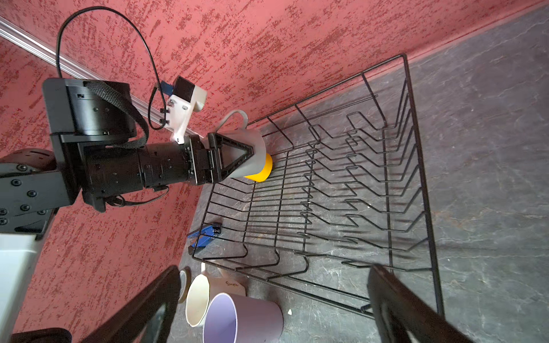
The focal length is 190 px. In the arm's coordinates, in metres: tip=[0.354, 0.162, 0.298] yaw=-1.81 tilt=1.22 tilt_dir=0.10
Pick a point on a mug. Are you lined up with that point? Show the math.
Mug: at (216, 286)
Spot straight below the gripper: (406, 299)
Gap right in the image ≈ -0.314 m
Gap up in the image ≈ 0.031 m
Image right, in the arm's axes = (cos(yaw), sin(yaw)) = (cos(-1.81), sin(-1.81)) = (-0.237, -0.972)
Image up, in the arm's axes = (-sin(yaw), cos(yaw)) = (0.972, -0.237)
Move = gap right * image right + gap up * image up = -0.314 * (-0.237, -0.972) + 0.031 * (0.972, -0.237) = (0.105, 0.298) m
Goal = tip + move = (0.354, 0.162) + (0.105, 0.298) = (0.459, 0.460) m
Distance to move = sqrt(0.105^2 + 0.298^2) = 0.316 m
Lined up (within 0.02 m)? 0.316 >= 0.02, so no
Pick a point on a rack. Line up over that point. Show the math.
Rack: at (336, 215)
Spot straight below the gripper: (406, 299)
Gap right in the image ≈ -0.072 m
Gap up in the image ≈ 0.135 m
Image right, in the arm's axes = (cos(yaw), sin(yaw)) = (cos(-1.81), sin(-1.81)) = (-0.237, -0.972)
Image up, in the arm's axes = (-sin(yaw), cos(yaw)) = (0.972, -0.237)
Move = gap right * image right + gap up * image up = -0.072 * (-0.237, -0.972) + 0.135 * (0.972, -0.237) = (0.148, 0.038) m
Goal = tip + move = (0.354, 0.162) + (0.148, 0.038) = (0.502, 0.200) m
Distance to move = sqrt(0.148^2 + 0.038^2) = 0.153 m
Already lined up (within 0.02 m)? 0.153 >= 0.02, so no
